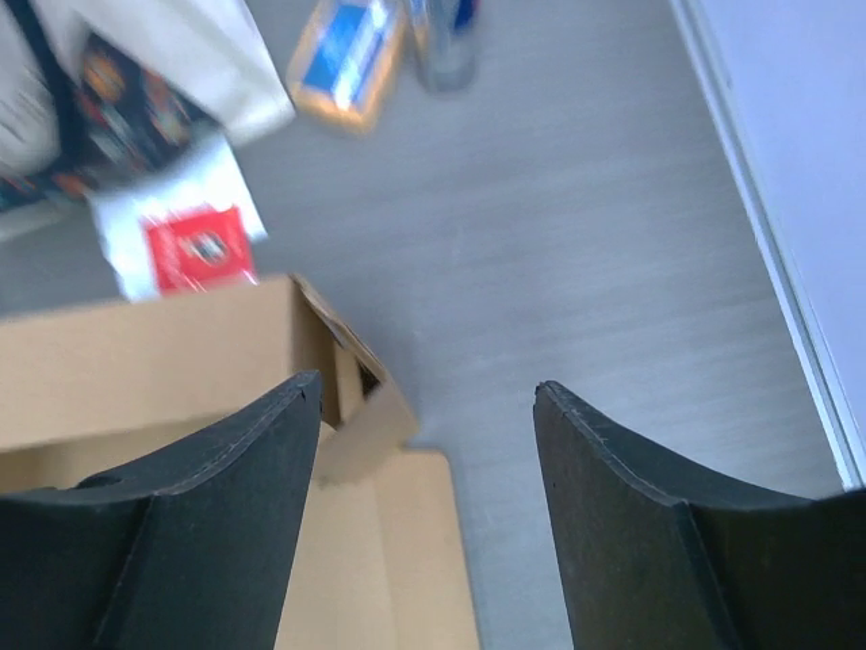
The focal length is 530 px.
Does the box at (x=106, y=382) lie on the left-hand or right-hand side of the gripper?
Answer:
left
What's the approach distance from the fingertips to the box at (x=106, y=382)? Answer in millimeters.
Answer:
roughly 43 mm
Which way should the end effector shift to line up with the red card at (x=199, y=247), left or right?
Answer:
left
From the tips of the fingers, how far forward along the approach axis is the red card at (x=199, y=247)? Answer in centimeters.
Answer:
roughly 23.8 cm
